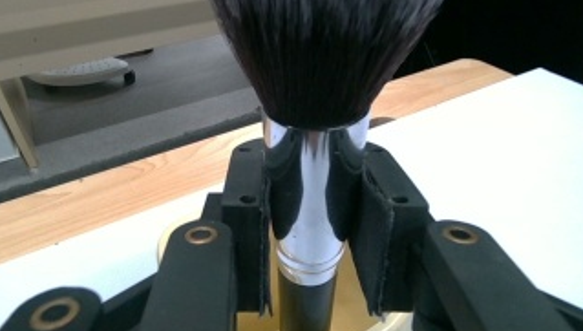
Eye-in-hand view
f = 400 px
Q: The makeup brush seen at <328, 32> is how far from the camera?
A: ~6.4 centimetres
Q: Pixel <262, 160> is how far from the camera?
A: ~9.5 centimetres
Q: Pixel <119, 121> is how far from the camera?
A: ~152.9 centimetres
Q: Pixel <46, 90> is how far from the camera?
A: ~169.7 centimetres
